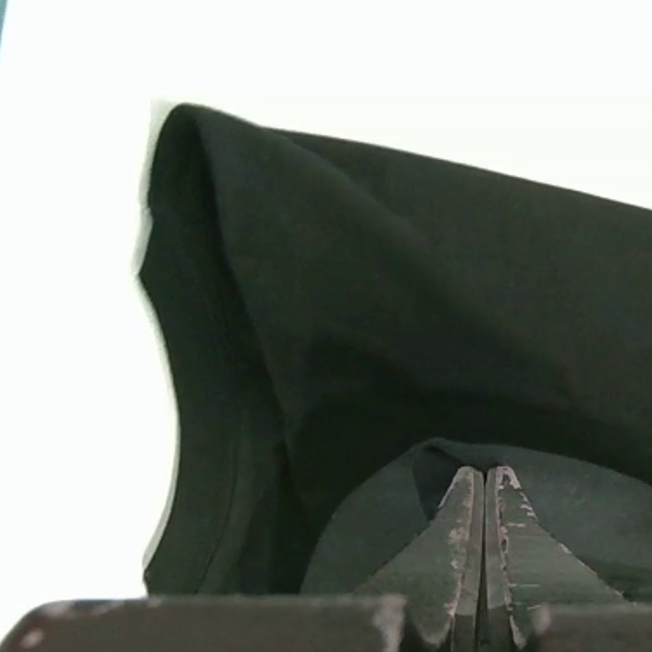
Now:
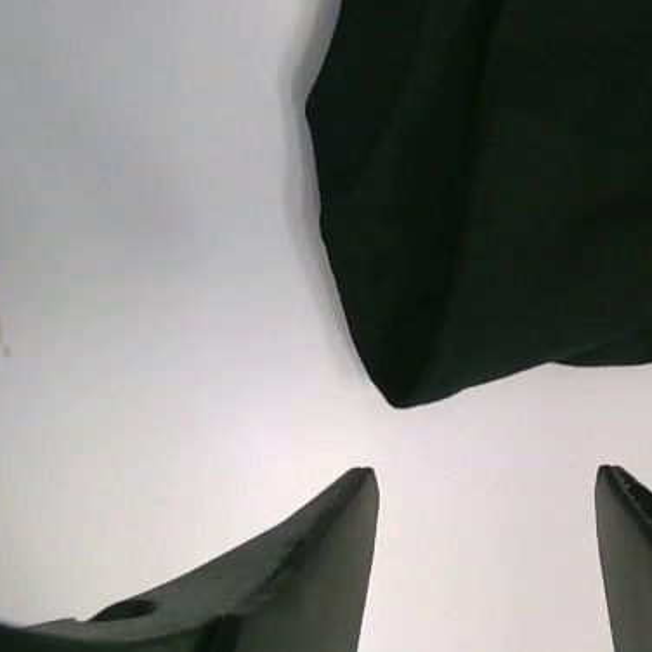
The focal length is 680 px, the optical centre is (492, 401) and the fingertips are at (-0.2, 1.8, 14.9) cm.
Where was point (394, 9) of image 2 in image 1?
[207, 515]
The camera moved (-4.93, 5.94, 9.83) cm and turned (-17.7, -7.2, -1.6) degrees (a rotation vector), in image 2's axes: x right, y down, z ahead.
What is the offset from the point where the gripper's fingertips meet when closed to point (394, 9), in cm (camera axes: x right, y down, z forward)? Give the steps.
Same point in image 1: (207, 515)
Lens distortion: small
Without the rotation = (207, 515) rotated by (17.7, 7.2, 1.6) degrees = (304, 296)
Parallax in y = 296 − 9 = 287 px
Pixels from centre = 296 − 401 = -105 px
Depth = (focal length × move down − pixels from centre × move ahead) / parallax = (680 × 5.94 − (-105) × 9.83) / 287 = (4039.2 − (-1032.15)) / 287 = 5071.35 / 287 = 17.7 cm
Right of the camera = (x − centre x) × depth / focal length = (394 − 492) × 17.7 / 680 = -2.6 cm
Down from the camera = (y − centre y) × depth / focal length = (9 − 401) × 17.7 / 680 = -10.2 cm
Offset = (right, down, depth) − fingertips = (-2.6, -10.2, 17.7) − (-0.2, 1.8, 14.9) = (-2.4, -12.0, 2.8) cm
Would closing now pinch that exact spot? no
